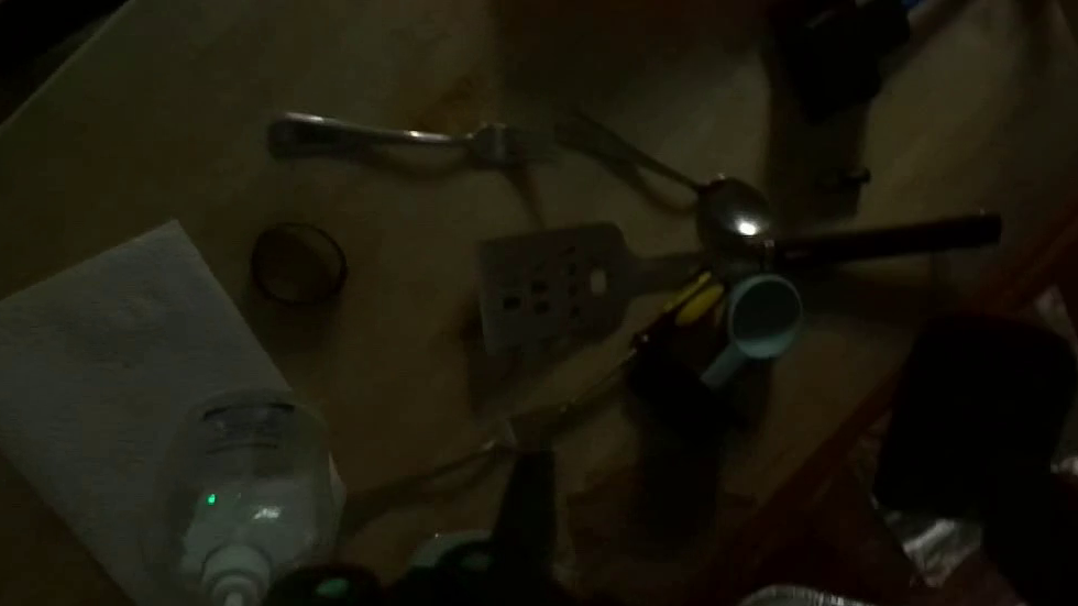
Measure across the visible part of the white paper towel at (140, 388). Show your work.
True size ~ 18.6 cm
Edges: (33, 485), (234, 305)
Apparent size = sqrt((234 - 33)**2 + (485 - 305)**2) = 270 px
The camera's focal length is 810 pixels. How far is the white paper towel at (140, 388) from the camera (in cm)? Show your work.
Depth = focal length * true size / apparent size = 810 * 18.6 / 270 = 55.8 cm
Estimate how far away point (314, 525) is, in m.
0.458
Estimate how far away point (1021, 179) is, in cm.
77.3
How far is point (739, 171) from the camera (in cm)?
67.1
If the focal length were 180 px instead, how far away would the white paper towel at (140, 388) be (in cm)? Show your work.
Depth = focal length * true size / apparent size = 180 * 18.6 / 270 = 12.4 cm
